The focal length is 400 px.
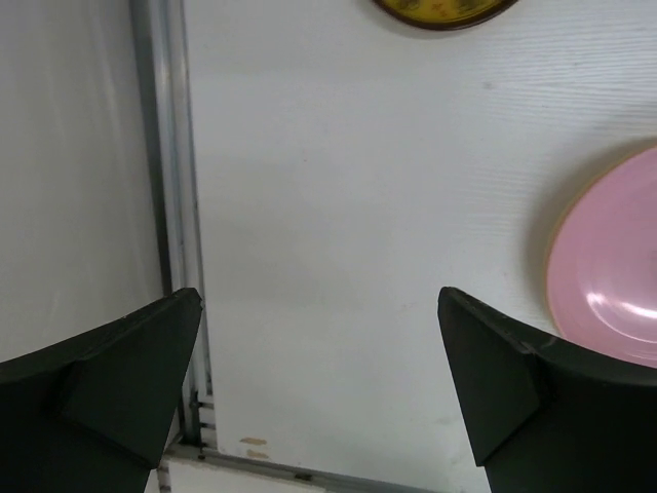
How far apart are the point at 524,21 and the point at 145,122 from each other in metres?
0.342

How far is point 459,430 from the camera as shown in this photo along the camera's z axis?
39.6 centimetres

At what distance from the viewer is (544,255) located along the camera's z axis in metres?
0.331

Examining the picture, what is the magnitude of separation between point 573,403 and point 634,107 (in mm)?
317

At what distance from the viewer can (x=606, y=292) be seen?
31.7cm

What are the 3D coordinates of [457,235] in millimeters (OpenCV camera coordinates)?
(107, -14, 342)

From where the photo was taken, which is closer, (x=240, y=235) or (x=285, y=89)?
(x=285, y=89)

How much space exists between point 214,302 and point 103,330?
0.315 meters

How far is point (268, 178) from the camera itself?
36.0 cm

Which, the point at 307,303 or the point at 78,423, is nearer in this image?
the point at 78,423

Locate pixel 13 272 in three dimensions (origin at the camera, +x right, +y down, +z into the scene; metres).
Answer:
(-0.235, 0.015, 0.294)

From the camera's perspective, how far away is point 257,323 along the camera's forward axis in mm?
406

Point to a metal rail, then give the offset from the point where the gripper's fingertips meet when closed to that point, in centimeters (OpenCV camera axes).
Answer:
(170, 205), offset (-15.7, -6.3, 25.7)

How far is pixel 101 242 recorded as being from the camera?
378mm

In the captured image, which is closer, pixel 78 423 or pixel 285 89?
pixel 78 423

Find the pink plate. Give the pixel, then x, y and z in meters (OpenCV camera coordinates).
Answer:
[617,277], at (0.225, 0.020, 0.313)

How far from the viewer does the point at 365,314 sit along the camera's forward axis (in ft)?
1.245

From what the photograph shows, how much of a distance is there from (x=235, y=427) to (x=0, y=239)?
296mm

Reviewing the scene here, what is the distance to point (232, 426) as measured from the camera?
45.1cm
